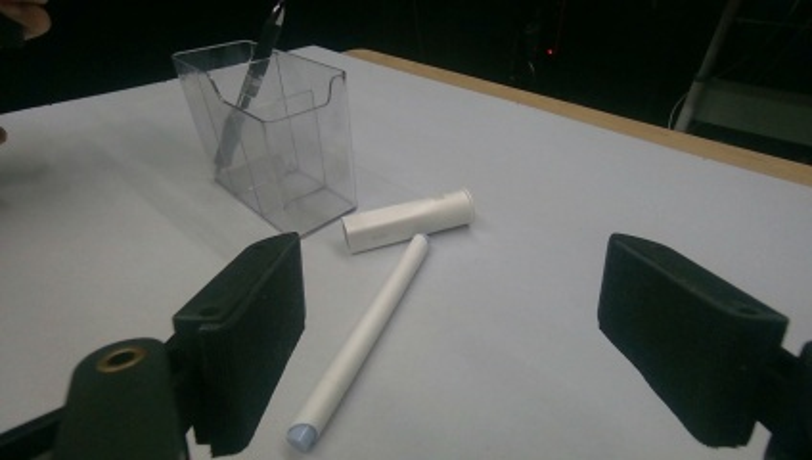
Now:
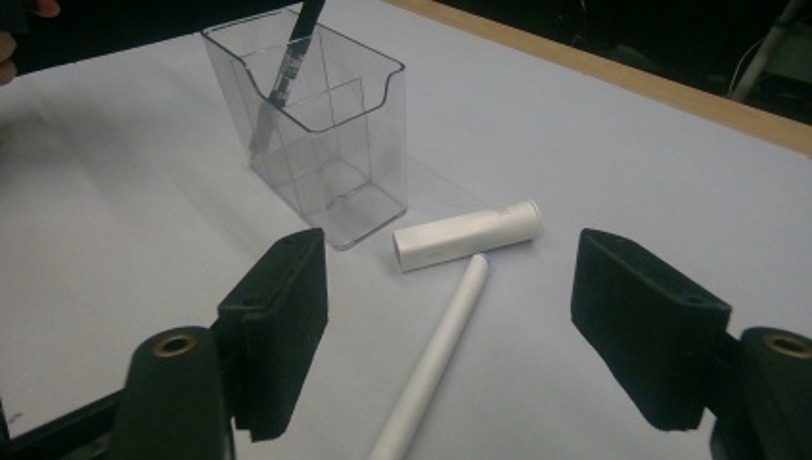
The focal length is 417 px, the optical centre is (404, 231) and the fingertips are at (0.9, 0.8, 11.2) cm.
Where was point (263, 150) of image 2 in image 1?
[227, 163]
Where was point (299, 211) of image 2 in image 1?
[259, 212]
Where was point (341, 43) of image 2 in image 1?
[295, 62]
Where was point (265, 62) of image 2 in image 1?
[228, 77]
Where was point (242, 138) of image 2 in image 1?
[208, 154]
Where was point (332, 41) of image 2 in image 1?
[287, 62]
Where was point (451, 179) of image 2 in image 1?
[398, 184]
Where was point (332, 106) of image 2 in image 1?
[287, 111]
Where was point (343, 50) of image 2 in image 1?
[297, 69]
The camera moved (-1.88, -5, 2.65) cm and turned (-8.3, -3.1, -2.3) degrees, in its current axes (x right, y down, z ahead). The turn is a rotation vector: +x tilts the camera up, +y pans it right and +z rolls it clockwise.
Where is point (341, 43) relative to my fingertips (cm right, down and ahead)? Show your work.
Match in image 1: (295, 62)
Lens distortion: small
Without the rotation = (295, 62) rotated by (8.3, 3.1, 2.3) degrees = (320, -15)
Parallax in y = -15 − 43 = -58 px
Pixels from centre = -15 − 231 = -246 px
Depth = (focal length × move down − pixels from centre × move ahead) / parallax = (417 × (-5) − (-246) × 2.65) / (-58) = (-2085 − (-651.9)) / (-58) = -1433.1 / (-58) = 24.7 cm
Right of the camera = (x − centre x) × depth / focal length = (341 − 404) × 24.7 / 417 = -3.7 cm
Down from the camera = (y − centre y) × depth / focal length = (43 − 231) × 24.7 / 417 = -11.1 cm
From the fingertips = (right, down, depth) − fingertips = (-3.7, -11.1, 24.7) − (0.9, 0.8, 11.2) = (-4.6, -11.9, 13.5) cm
Between the fingers? no
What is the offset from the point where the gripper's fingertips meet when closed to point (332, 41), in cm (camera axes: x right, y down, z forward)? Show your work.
Match in image 1: (287, 62)
Lens distortion: small
Without the rotation = (287, 62) rotated by (8.3, 3.1, 2.3) degrees = (312, -15)
Parallax in y = -15 − 41 = -56 px
Pixels from centre = -15 − 231 = -246 px
Depth = (focal length × move down − pixels from centre × move ahead) / parallax = (417 × (-5) − (-246) × 2.65) / (-56) = (-2085 − (-651.9)) / (-56) = -1433.1 / (-56) = 25.6 cm
Right of the camera = (x − centre x) × depth / focal length = (332 − 404) × 25.6 / 417 = -4.4 cm
Down from the camera = (y − centre y) × depth / focal length = (41 − 231) × 25.6 / 417 = -11.7 cm
From the fingertips = (right, down, depth) − fingertips = (-4.4, -11.7, 25.6) − (0.9, 0.8, 11.2) = (-5.3, -12.5, 14.4) cm
Between the fingers? no
